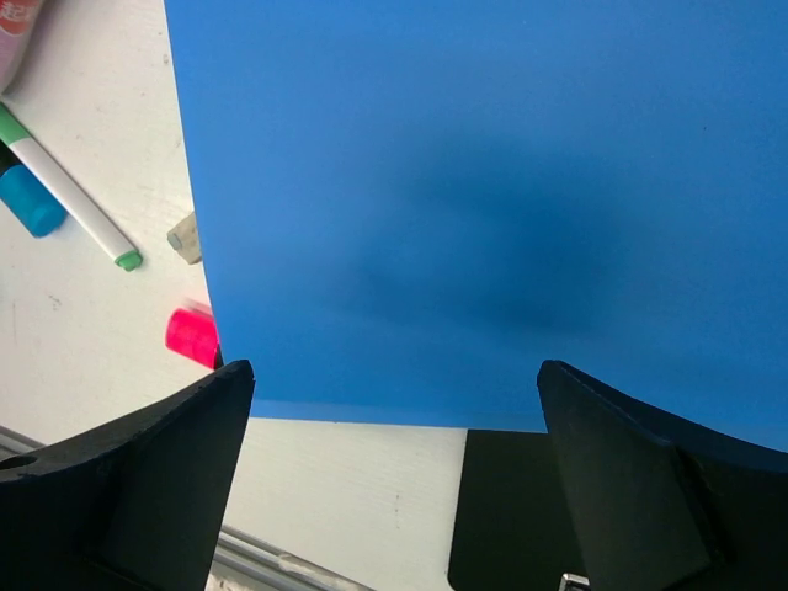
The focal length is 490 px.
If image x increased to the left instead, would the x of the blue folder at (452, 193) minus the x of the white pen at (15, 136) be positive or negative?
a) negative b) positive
a) negative
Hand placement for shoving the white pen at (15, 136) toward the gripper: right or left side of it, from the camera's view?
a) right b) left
b) left
